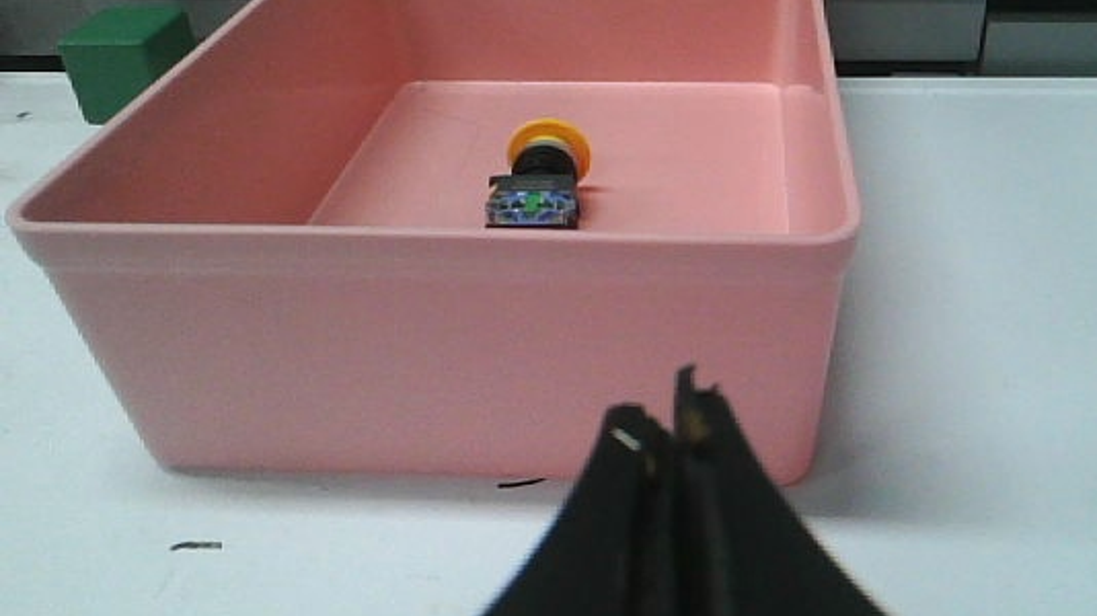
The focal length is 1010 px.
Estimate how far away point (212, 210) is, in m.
0.383
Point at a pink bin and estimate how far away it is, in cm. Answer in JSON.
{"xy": [455, 327], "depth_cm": 28.8}
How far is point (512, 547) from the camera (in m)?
0.307
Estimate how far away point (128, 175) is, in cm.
33.5
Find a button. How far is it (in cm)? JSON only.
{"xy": [539, 179], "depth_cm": 42.8}
